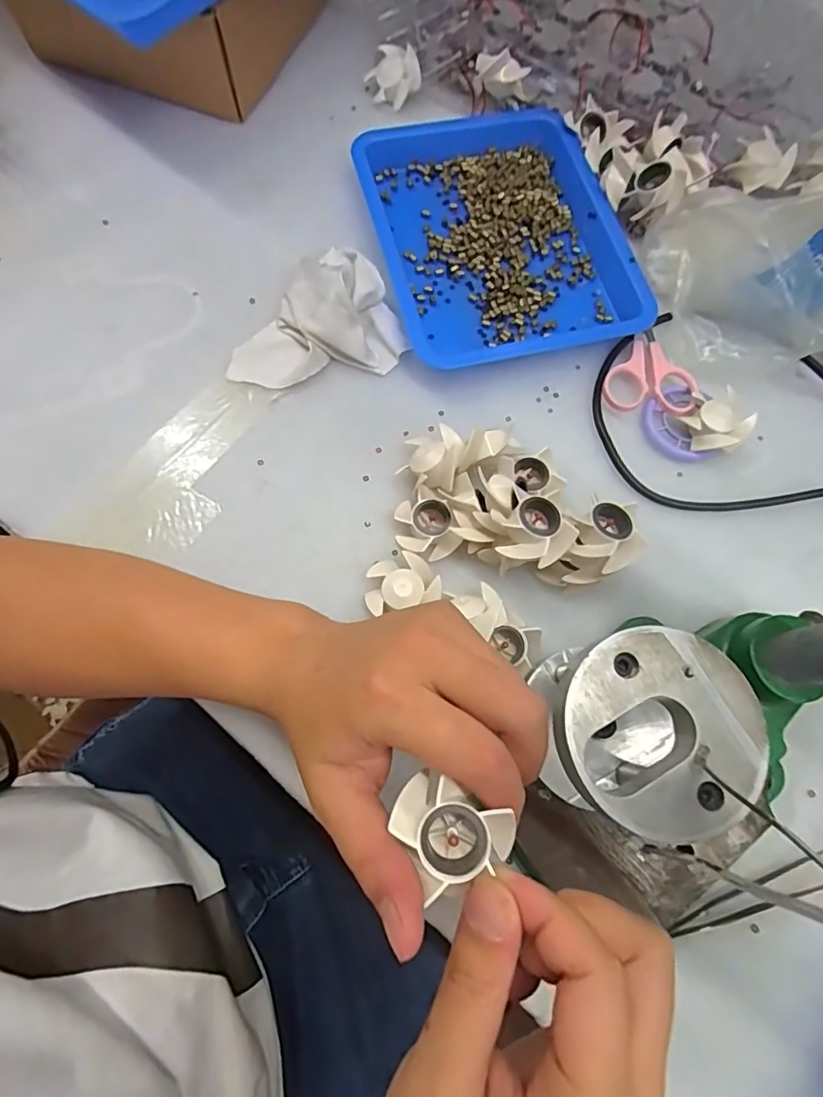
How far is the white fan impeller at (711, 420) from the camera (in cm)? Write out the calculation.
Opposite edges: (689, 446), (757, 414)
Physical size ≈ 5.0 cm
Apparent size = sqrt((757 - 689)^2 + (446 - 414)^2) = 75 px
Focal length ≈ 520 px
Depth = focal length * physical size / apparent size = 520 * 5.0 / 75 = 34.7 cm
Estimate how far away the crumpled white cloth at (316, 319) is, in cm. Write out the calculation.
Opposite edges: (235, 349), (407, 348)
Physical size ≈ 11.6 cm
Apparent size = sqrt((407 - 235)^2 + (349 - 348)^2) = 172 px
Depth = focal length * physical size / apparent size = 520 * 11.6 / 172 = 35.1 cm
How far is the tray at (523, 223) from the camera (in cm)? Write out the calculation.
Opposite edges: (469, 116), (541, 353)
Physical size ≈ 18.3 cm
Apparent size = sqrt((541 - 469)^2 + (353 - 116)^2) = 248 px
Depth = focal length * physical size / apparent size = 520 * 18.3 / 248 = 38.4 cm
